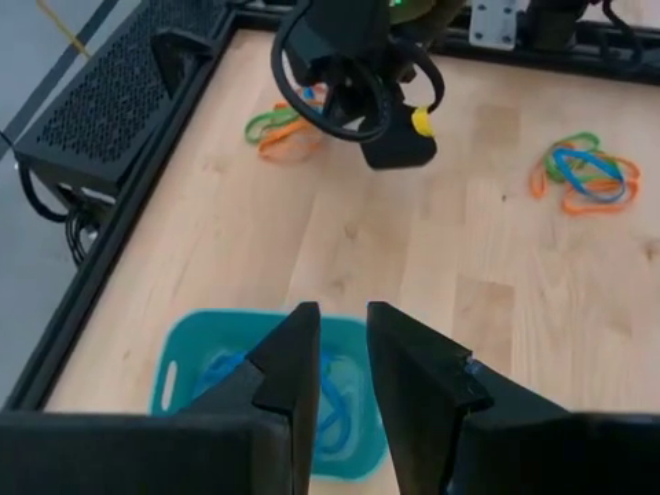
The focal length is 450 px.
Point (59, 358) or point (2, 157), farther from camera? point (2, 157)
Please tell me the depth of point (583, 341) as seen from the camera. 36.9 cm
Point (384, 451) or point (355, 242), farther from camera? point (355, 242)
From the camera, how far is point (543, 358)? 36.1 cm
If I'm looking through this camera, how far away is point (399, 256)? 40.4 cm
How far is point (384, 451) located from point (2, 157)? 180.5 cm
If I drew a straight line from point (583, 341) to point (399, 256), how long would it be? 16.2 cm
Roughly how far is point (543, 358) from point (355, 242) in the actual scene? 18.0 cm
